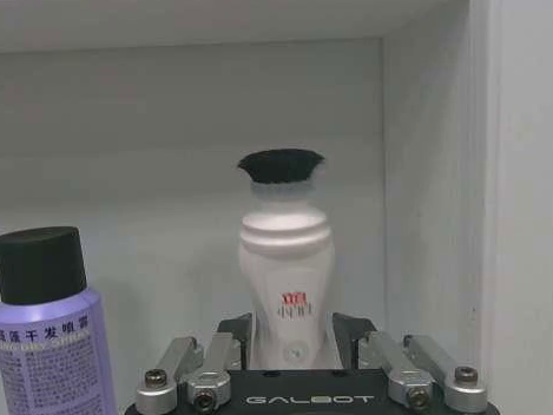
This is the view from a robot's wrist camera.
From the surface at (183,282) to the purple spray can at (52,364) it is 9.1 cm.
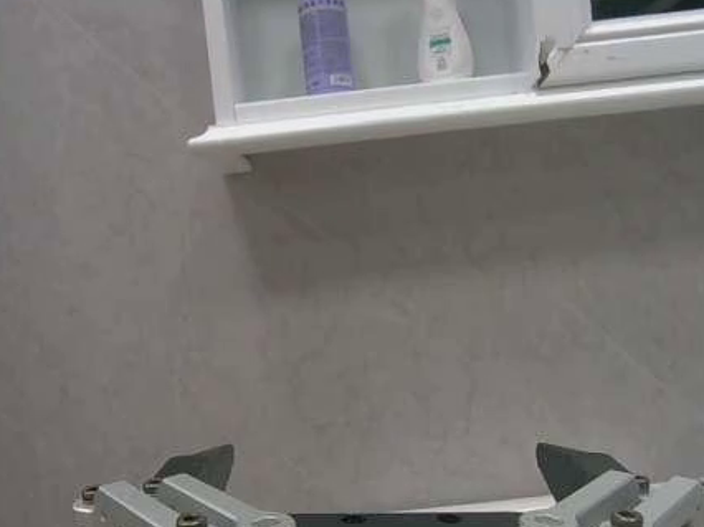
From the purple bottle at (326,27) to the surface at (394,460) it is 42.5 cm.
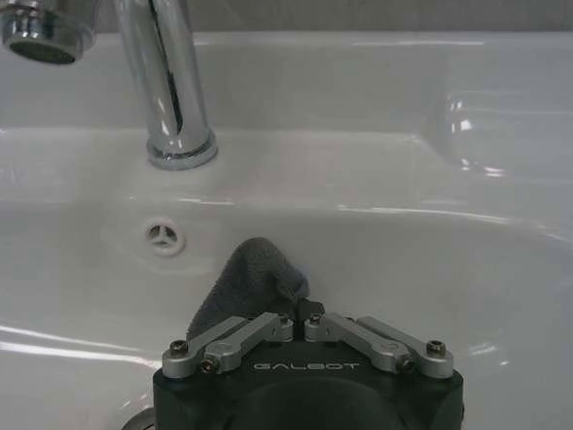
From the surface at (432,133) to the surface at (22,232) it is 30.4 cm.
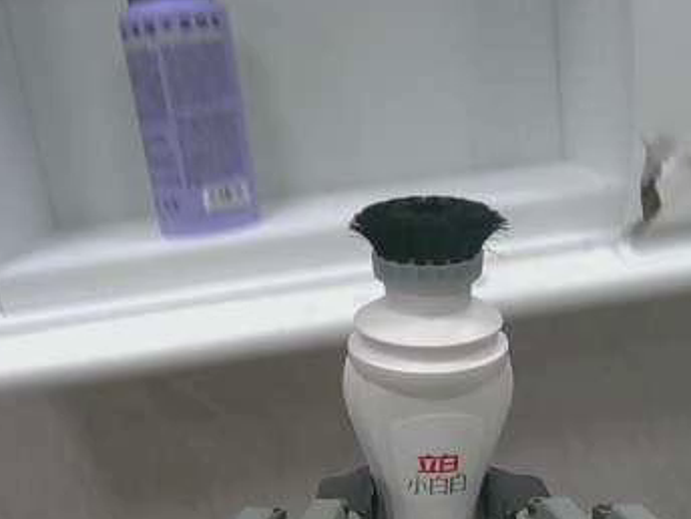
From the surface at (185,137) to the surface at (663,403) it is 29.3 cm.
